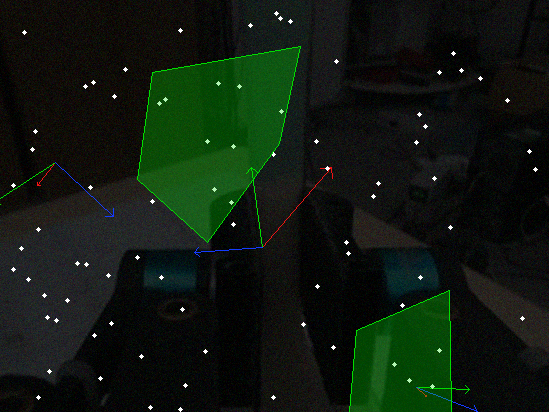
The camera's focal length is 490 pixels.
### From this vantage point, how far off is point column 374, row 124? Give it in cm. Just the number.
268

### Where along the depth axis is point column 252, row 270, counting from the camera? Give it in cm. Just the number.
7

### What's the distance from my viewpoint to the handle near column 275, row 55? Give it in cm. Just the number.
9

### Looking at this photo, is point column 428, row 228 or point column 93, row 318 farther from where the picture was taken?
point column 428, row 228

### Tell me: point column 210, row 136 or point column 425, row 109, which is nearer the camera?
point column 210, row 136

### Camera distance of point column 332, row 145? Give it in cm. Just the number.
245

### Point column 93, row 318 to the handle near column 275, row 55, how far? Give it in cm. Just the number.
40

